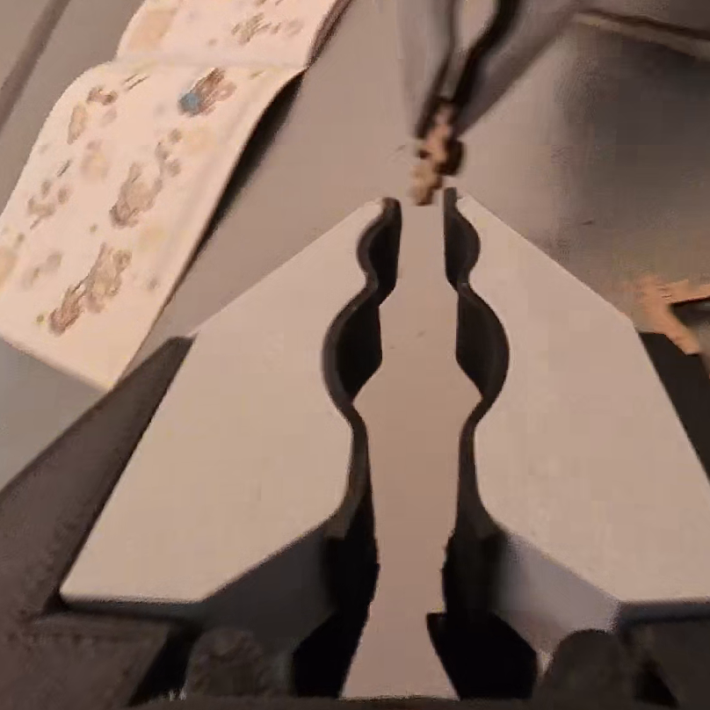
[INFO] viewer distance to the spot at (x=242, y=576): 3 inches
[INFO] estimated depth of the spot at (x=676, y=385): 3 inches
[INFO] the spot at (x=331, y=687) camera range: 7 inches
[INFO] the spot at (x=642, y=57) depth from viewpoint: 8 inches
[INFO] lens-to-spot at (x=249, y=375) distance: 4 inches
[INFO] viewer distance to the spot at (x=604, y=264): 7 inches
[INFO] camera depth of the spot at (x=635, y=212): 7 inches
